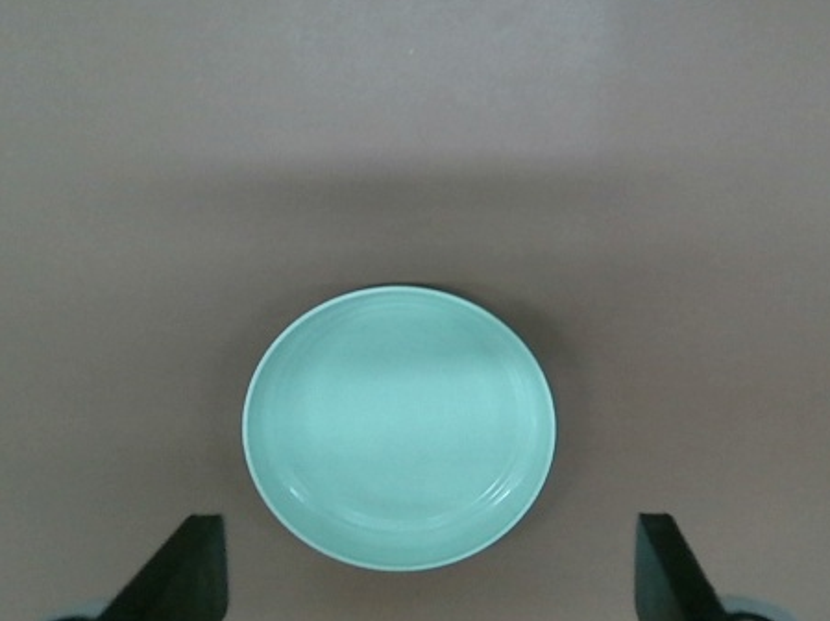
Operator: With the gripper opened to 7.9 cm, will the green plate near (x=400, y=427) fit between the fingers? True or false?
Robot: False.
